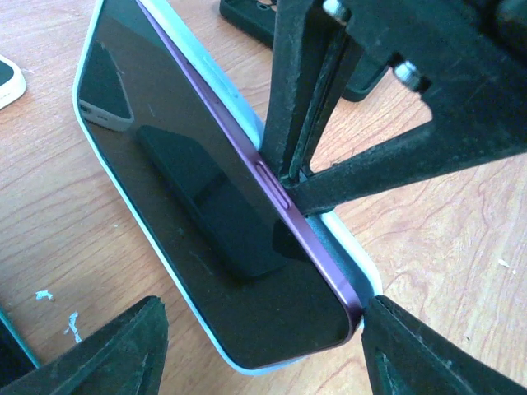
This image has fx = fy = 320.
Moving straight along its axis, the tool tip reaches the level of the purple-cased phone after 0.5 in.
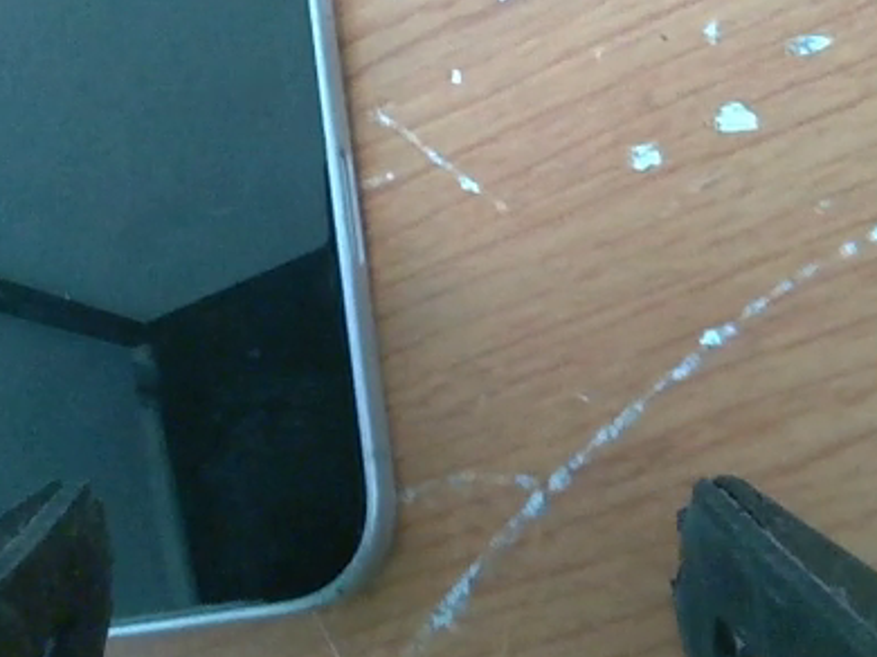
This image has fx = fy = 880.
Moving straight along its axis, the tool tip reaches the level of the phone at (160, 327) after 1.4 in.
